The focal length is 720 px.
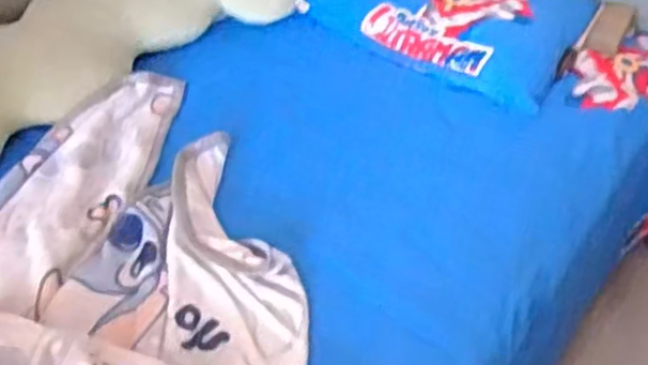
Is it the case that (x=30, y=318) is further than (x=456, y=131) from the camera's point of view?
No

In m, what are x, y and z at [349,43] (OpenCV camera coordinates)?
(0.052, -0.276, 1.419)

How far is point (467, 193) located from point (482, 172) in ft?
0.185

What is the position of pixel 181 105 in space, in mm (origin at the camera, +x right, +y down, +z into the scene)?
(-252, -140, 1318)

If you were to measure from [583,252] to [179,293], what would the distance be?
650 mm

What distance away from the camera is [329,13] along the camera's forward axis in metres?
1.451

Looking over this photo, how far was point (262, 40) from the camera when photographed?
4.682ft

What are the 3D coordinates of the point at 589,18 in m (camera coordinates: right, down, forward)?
(0.522, -0.321, 1.364)

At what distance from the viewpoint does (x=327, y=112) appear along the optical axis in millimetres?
1341

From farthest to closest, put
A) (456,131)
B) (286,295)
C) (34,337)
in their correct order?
(456,131) → (286,295) → (34,337)

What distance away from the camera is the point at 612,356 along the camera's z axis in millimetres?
1344

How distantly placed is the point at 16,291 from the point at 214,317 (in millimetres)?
259

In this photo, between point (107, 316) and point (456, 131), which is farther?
point (456, 131)

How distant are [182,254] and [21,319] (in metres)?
0.217

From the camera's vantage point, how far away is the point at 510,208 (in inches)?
45.67

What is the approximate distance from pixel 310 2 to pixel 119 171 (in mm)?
529

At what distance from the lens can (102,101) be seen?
124.9 centimetres

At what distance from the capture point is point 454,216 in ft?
3.781

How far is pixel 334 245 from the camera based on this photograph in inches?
43.22

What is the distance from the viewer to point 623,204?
1.282m

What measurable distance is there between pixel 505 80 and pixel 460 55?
10.0 centimetres

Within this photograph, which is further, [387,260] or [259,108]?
[259,108]

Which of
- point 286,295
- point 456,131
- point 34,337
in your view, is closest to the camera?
point 34,337
